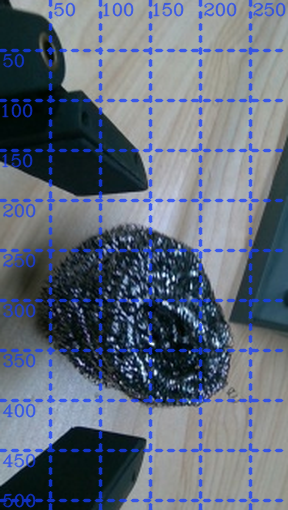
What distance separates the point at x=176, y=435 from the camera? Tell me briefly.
About 15.7 cm.

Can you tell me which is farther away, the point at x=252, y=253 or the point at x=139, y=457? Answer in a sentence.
The more distant is the point at x=252, y=253.

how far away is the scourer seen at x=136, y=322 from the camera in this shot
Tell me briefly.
About 9.8 cm.

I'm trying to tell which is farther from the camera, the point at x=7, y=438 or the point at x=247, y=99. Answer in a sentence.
My answer is the point at x=247, y=99.

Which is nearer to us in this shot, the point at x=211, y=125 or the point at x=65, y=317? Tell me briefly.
the point at x=65, y=317

